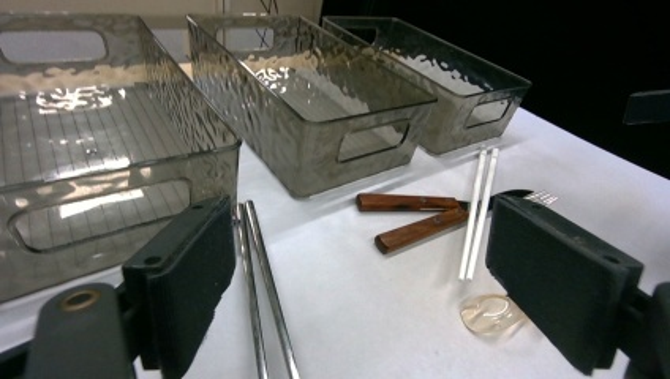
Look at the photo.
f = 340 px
Determine whether the point at column 275, row 351 is positioned at a distance of less than 20 inches from the camera. Reply YES or NO.
YES.
For this image, determine the depth of the point at column 203, row 123.
10.3 inches.
Note to self: check how much farther the point at column 492, row 133 is from the camera than the point at column 166, row 191.
6.8 inches.
What's the camera's distance to the point at column 258, row 106?
11.9 inches.
Using depth, how far is the point at column 275, row 351 from the point at column 419, row 250?
5.4 inches.
How far does the camera sit from the point at column 414, row 106?
12.1 inches.
Roughly how far is the point at column 414, row 106 from the point at column 258, row 106 in the actual scene?
5.5 inches.
